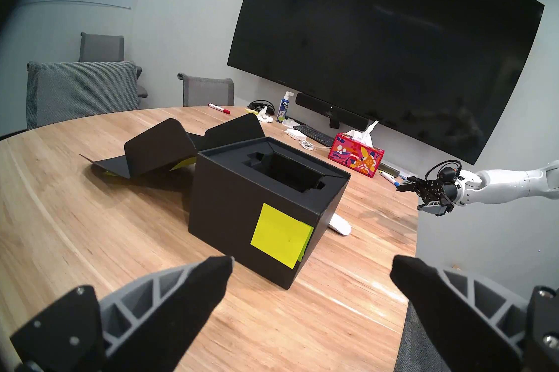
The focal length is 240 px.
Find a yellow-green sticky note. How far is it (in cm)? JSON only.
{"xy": [281, 238], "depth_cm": 34.9}
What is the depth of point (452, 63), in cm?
112.5
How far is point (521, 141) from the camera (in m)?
1.195
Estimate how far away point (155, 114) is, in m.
0.886
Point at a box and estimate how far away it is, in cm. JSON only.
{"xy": [227, 206], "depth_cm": 36.4}
